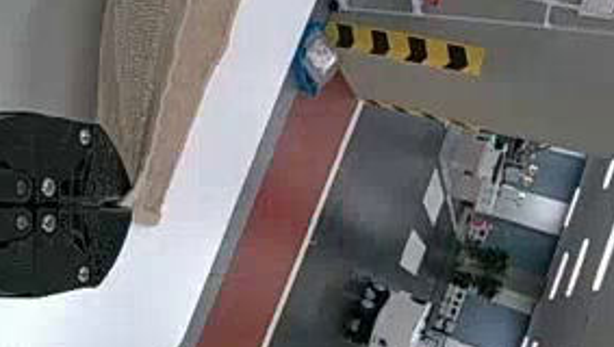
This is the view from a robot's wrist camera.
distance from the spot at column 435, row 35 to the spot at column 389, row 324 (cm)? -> Approximately 335.4 centimeters
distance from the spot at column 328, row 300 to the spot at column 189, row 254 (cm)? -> Approximately 363.0 centimeters
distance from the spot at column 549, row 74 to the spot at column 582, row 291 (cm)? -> Approximately 787.0 centimeters
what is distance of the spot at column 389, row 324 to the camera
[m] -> Approximately 4.770 meters
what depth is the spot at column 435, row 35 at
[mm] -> Approximately 2235 millimeters
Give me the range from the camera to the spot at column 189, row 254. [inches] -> Approximately 21.8 inches
